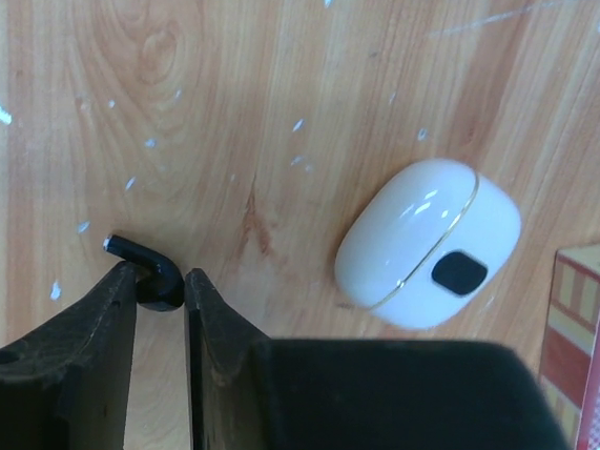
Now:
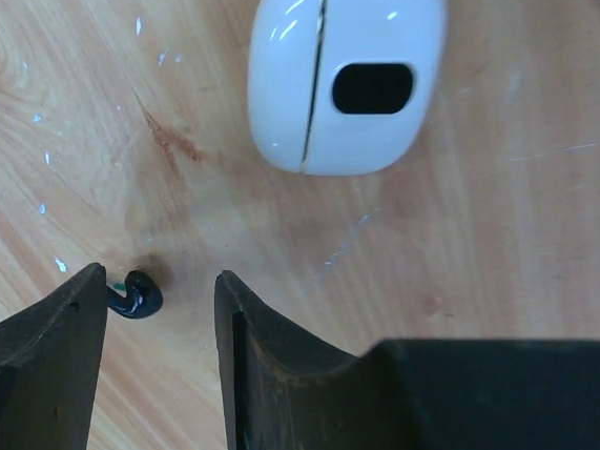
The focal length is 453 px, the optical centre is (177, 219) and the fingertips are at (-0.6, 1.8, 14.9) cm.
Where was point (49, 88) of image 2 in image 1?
[184, 126]
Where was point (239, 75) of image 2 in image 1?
[341, 206]
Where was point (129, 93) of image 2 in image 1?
[251, 172]
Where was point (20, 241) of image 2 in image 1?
[28, 247]
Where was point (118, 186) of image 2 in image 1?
[178, 243]
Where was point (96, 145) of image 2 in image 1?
[187, 198]
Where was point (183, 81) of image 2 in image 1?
[299, 187]
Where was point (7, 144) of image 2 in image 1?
[99, 149]
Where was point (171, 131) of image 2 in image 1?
[260, 221]
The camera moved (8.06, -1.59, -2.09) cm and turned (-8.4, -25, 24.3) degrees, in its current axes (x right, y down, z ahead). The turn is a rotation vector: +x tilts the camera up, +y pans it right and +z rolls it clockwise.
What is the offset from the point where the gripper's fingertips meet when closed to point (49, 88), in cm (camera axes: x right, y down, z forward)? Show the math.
Same point in image 1: (184, 126)
Lens distortion: small
Without the rotation = (184, 126) rotated by (8.4, 25, -24.3) degrees = (333, 4)
Parallax in x = 333 - 49 = 284 px
Pixels from centre = 333 - 177 = 156 px
Depth = (focal length * move right - pixels from centre * move ahead) / parallax = (453 * 8.06 - 156 * (-2.09)) / 284 = (3651.18 - (-326.04)) / 284 = 3977.22 / 284 = 14.0 cm
Right of the camera = (x - centre x) * depth / focal length = (49 - 177) * 14.0 / 453 = -4.0 cm
Down from the camera = (y - centre y) * depth / focal length = (88 - 219) * 14.0 / 453 = -4.0 cm
Offset = (right, down, depth) - fingertips = (-4.0, -4.0, 14.0) - (-0.6, 1.8, 14.9) = (-3.4, -5.8, -0.9) cm
Between the fingers? no
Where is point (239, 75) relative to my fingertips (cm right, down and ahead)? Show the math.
Same point in image 1: (341, 206)
Lens distortion: small
Without the rotation = (341, 206) rotated by (8.4, 25, -24.3) degrees = (584, -18)
Parallax in x = 584 - 239 = 345 px
Pixels from centre = 584 - 177 = 407 px
Depth = (focal length * move right - pixels from centre * move ahead) / parallax = (453 * 8.06 - 407 * (-2.09)) / 345 = (3651.18 - (-850.63)) / 345 = 4501.81 / 345 = 13.0 cm
Right of the camera = (x - centre x) * depth / focal length = (239 - 177) * 13.0 / 453 = 1.8 cm
Down from the camera = (y - centre y) * depth / focal length = (75 - 219) * 13.0 / 453 = -4.1 cm
Offset = (right, down, depth) - fingertips = (1.8, -4.1, 13.0) - (-0.6, 1.8, 14.9) = (2.4, -5.9, -1.9) cm
Between the fingers? no
